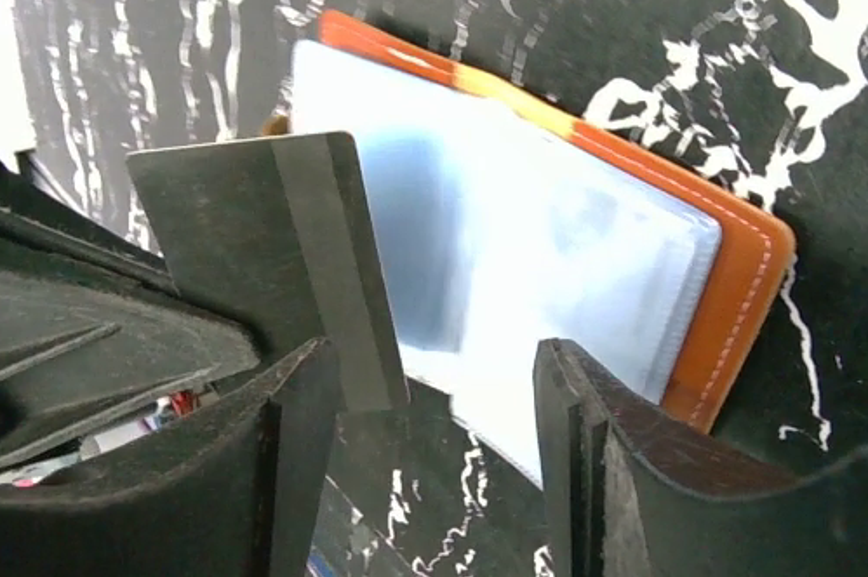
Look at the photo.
> The distance from the gripper fingertips to the upright grey card at (273, 261) is what (millimetres)? Reply in plain English.
The upright grey card at (273, 261) sits 51 millimetres from the gripper's fingertips.
